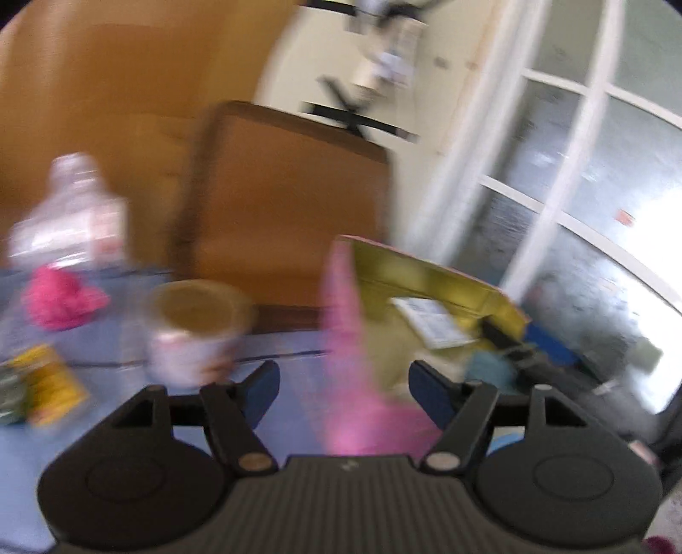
Check whether the distance from the camera to the point at 251,293 exceeds 200 mm. (Y/N)
Answer: Y.
Tell me how far into the scene the point at 423,337 sits, measured from the camera. [millimeters] Number only.
Answer: 376
Say which is nearer to the lens: the point at 510,186 or the point at 548,276.
Answer: point at 548,276
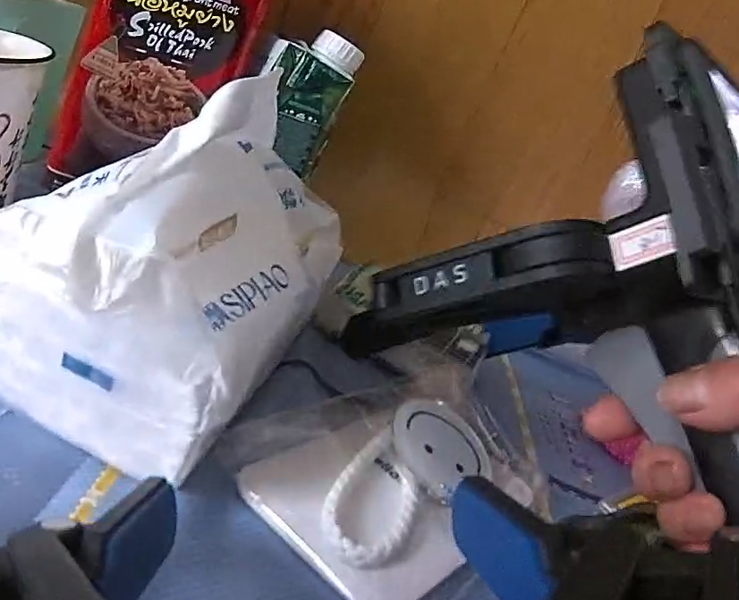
Check whether the distance from the camera to the point at 409,196 exceeds 600 mm. (Y/N)
Answer: N.
Tell me how far into the scene the point at 144,331 sits, measured from the camera. [millimeters] Number only.
Answer: 156
Say which is nearer to the lens: the point at 374,210 or the point at 600,570.
Answer: point at 600,570
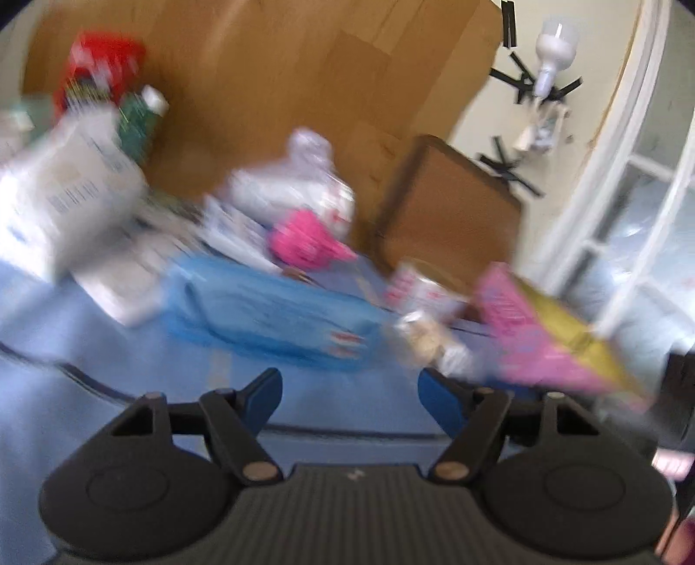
Check whether the distance from the camera to the point at 473,249 exceeds 1000 mm. (Y/N)
Answer: N.
Tell me how far into the scene the point at 291,75 sits, measured from the camera. [millimeters] Number only.
Answer: 367
Say which is nearer to the lens: the point at 543,234 or the point at 325,368.
Answer: point at 325,368
